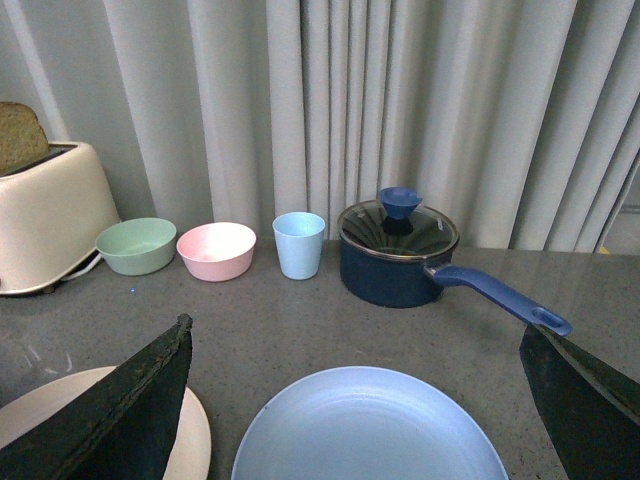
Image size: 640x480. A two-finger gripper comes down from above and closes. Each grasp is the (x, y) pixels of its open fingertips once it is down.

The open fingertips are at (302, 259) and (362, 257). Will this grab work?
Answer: No

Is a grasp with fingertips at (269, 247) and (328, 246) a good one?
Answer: Yes

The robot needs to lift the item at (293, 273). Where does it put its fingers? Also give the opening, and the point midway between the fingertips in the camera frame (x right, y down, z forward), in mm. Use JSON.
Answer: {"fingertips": [[272, 253], [330, 249]], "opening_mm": 84, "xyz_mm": [-27, 10, 579]}

